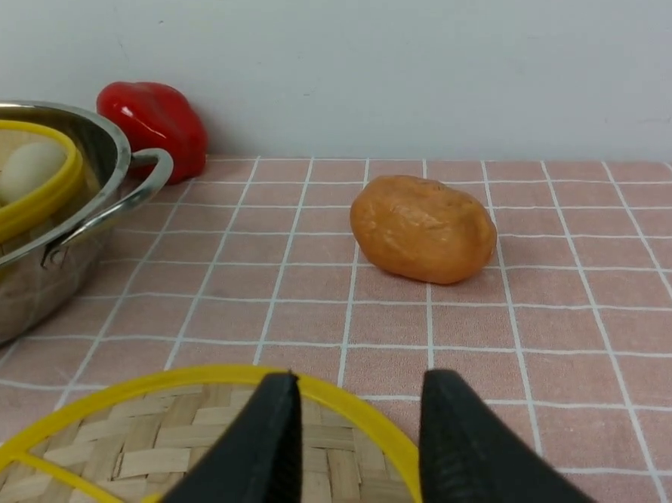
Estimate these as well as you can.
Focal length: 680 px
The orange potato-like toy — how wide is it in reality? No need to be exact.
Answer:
about 63 mm
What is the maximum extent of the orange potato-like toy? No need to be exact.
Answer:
about 93 mm
